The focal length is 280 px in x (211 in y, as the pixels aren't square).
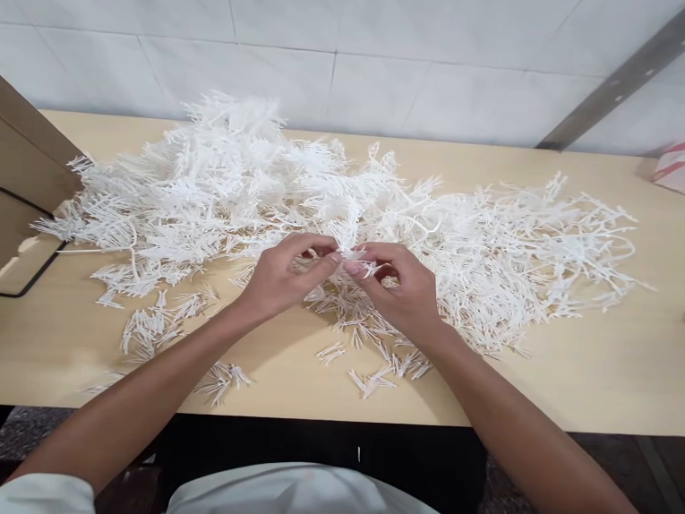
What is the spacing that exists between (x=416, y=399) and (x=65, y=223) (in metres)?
0.51

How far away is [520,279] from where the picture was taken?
412 millimetres

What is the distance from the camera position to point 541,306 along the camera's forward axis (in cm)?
40.0

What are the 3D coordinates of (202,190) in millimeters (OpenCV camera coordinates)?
(-159, -100, 305)

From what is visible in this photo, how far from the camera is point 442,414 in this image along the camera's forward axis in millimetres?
316

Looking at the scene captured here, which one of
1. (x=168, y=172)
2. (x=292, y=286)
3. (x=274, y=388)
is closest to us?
(x=292, y=286)

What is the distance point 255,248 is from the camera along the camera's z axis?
344 mm

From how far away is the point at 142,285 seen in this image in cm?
32.0

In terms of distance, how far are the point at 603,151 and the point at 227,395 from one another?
0.86 meters

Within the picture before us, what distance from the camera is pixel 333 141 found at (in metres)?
0.38

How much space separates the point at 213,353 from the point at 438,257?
12.44 inches

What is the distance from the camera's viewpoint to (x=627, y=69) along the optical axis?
472 millimetres

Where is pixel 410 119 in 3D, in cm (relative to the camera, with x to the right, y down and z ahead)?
(12.5, -34.4, 55.1)

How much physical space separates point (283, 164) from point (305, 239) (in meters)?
0.17

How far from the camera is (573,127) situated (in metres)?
0.57

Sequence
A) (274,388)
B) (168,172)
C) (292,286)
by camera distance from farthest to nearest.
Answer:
1. (168,172)
2. (274,388)
3. (292,286)

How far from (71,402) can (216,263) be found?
0.783ft

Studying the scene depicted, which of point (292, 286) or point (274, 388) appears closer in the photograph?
point (292, 286)

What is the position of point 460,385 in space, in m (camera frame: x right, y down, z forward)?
(0.111, 0.162, 0.284)

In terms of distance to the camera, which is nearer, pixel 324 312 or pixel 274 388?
pixel 274 388

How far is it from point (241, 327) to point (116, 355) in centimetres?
17.4

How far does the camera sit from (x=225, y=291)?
348 millimetres
